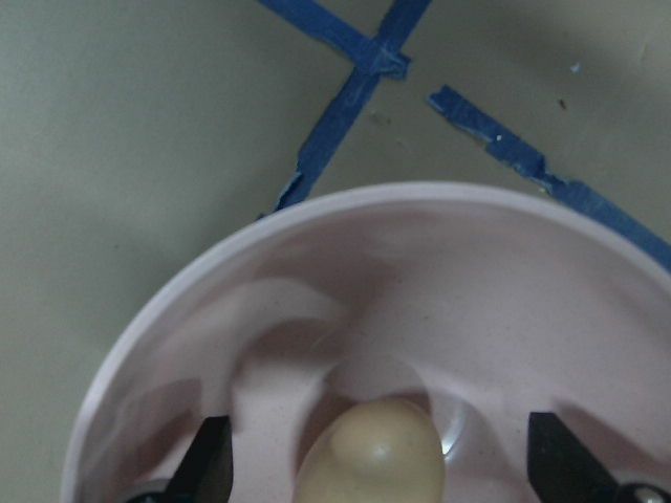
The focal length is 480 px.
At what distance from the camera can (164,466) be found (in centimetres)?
15.6

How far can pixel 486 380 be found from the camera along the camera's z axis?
163 mm

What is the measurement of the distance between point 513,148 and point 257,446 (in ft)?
0.43

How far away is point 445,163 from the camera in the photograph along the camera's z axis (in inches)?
6.35

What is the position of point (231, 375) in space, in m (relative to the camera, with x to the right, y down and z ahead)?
(-0.036, 0.041, 0.160)

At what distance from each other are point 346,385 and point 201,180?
0.273 ft

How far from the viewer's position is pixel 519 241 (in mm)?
158

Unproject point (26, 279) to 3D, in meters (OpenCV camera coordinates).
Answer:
(-0.104, 0.010, 0.161)

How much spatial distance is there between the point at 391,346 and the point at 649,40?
132 mm

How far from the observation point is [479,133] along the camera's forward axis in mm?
160

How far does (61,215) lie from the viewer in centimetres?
15.8

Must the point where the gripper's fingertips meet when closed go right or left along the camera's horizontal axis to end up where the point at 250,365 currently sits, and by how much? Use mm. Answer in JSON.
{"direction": "left", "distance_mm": 42}

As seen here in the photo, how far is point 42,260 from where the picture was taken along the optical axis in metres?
0.16

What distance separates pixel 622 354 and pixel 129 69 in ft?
0.61

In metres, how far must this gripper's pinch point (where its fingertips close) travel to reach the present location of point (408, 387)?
0.02

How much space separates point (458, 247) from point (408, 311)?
0.087ft

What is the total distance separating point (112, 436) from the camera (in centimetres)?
15.2

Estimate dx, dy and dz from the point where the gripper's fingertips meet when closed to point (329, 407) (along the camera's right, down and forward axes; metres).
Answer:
(-0.015, -0.005, 0.004)

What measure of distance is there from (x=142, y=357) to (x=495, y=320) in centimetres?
11.6

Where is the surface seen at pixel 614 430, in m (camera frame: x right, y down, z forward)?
(0.093, 0.061, 0.164)

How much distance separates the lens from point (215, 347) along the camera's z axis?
158 mm
